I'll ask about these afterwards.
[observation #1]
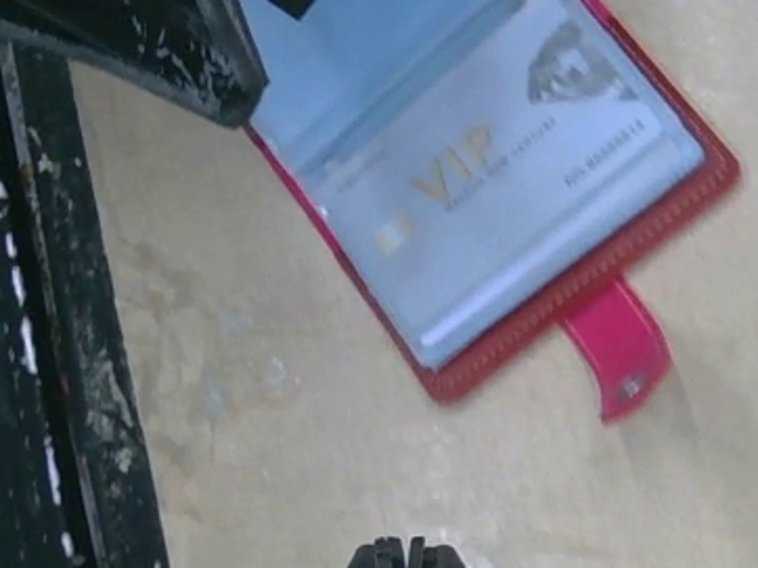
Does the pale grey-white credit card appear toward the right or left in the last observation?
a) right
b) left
a
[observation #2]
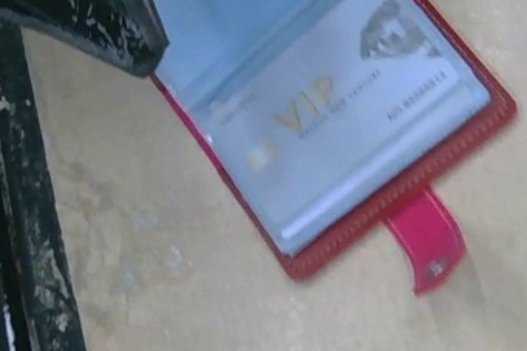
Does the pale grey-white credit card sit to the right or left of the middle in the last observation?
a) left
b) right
b
